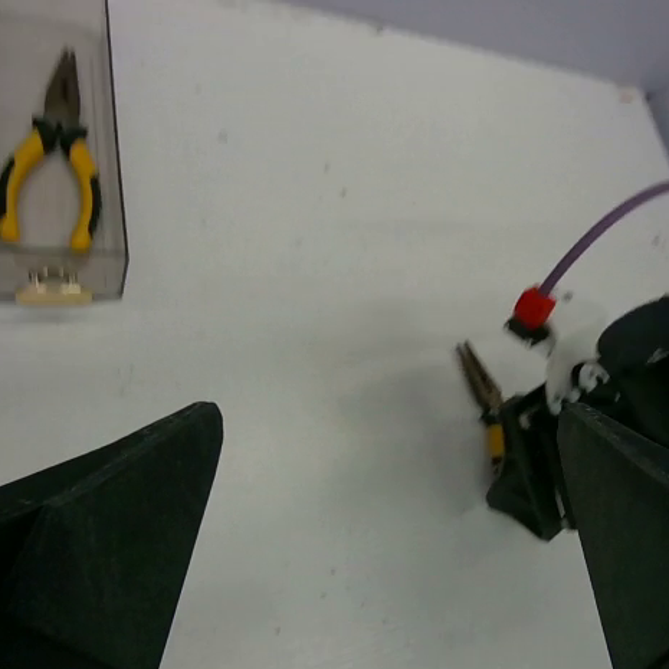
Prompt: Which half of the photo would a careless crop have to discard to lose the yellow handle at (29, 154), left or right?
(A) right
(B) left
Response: (B)

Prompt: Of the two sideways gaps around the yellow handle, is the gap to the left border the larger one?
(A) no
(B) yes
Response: (A)

